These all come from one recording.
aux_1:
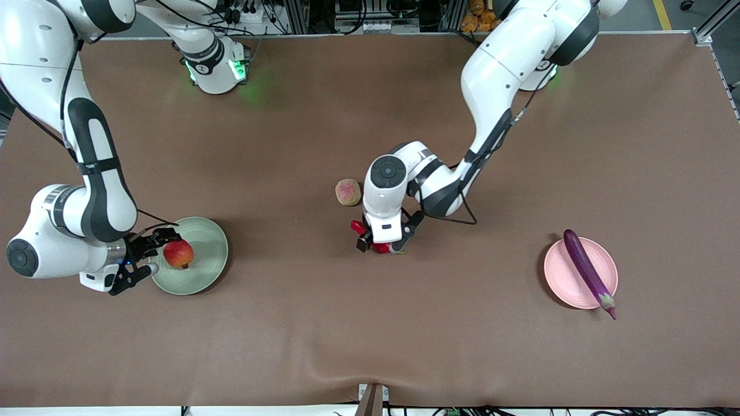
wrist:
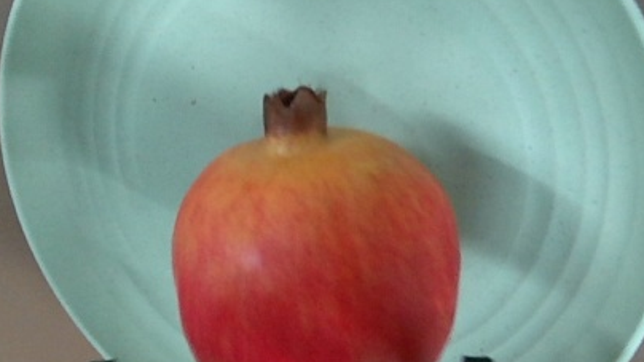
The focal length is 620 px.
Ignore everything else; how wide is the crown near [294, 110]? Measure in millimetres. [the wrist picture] About 17 millimeters.
